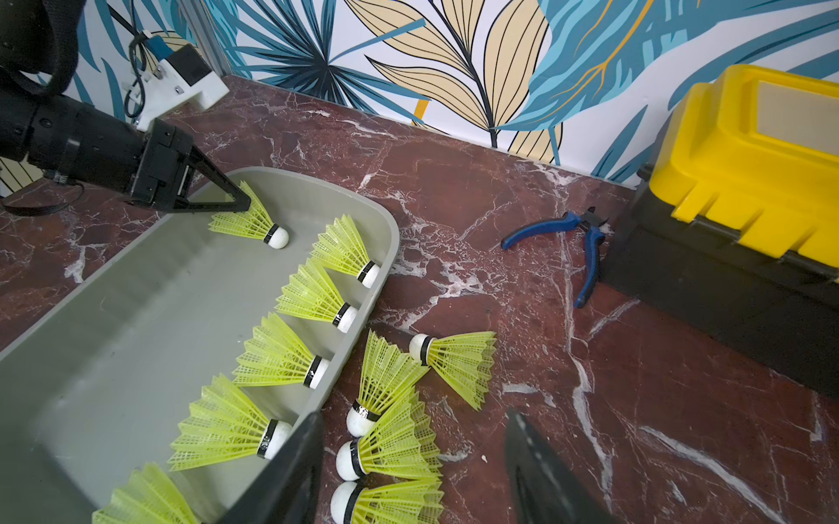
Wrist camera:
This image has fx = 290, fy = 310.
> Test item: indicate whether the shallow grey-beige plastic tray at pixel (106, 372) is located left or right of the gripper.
left
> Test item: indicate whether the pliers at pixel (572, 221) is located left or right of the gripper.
right
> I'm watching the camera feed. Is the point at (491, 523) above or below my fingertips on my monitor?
Below
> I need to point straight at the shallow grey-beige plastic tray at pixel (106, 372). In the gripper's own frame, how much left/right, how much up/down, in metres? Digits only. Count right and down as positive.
-0.304, 0.136
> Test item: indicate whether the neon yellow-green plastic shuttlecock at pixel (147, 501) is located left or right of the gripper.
left
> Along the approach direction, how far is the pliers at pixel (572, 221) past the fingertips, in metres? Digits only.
0.299
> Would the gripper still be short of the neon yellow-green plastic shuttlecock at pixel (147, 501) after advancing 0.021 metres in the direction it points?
Yes
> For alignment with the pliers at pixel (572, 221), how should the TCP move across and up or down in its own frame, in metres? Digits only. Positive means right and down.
0.204, 0.041
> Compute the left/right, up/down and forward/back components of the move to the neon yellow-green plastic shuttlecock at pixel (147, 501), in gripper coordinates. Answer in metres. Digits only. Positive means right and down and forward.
-0.181, 0.139, 0.046
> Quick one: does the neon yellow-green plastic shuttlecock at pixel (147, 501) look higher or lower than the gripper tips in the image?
Lower
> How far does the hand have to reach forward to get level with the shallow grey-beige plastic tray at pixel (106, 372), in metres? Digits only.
0.148
